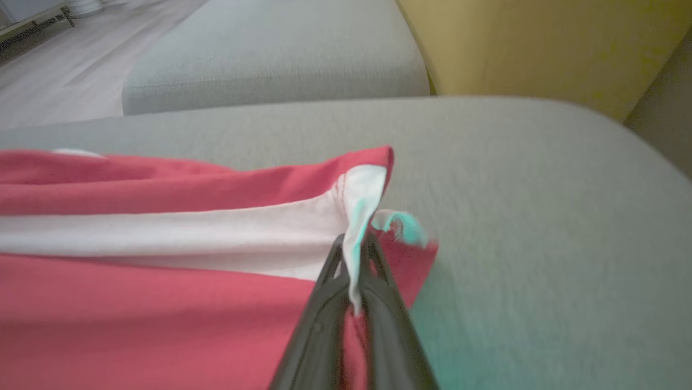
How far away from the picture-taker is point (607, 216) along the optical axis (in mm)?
185

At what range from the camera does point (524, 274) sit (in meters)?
0.15

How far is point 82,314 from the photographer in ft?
0.41

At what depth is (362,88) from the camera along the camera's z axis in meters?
0.48

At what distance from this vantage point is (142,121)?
30.4 centimetres

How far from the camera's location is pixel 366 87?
1.566ft

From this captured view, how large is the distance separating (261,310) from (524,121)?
295 mm

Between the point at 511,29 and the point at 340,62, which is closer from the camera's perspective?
the point at 511,29

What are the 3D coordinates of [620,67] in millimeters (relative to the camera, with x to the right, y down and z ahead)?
(392, -183, 389)

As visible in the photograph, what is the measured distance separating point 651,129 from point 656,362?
1.646 feet

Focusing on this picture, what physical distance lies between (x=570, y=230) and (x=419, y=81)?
39.2cm

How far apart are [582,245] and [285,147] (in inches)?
8.97

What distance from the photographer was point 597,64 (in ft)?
1.27

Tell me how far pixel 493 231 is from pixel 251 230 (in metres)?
0.15

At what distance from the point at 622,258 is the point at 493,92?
0.33 metres

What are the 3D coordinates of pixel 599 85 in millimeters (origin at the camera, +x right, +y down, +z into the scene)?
(375, -163, 406)

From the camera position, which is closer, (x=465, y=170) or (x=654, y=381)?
(x=654, y=381)

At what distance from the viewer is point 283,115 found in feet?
0.98

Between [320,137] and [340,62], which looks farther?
[340,62]

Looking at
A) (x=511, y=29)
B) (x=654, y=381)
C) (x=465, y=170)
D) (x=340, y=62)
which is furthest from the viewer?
(x=340, y=62)

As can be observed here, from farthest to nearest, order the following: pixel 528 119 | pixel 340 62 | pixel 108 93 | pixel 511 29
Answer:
pixel 108 93 > pixel 340 62 > pixel 511 29 > pixel 528 119

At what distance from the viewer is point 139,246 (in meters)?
0.15

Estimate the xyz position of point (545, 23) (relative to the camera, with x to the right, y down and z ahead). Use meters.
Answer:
(0.251, -0.217, 0.356)
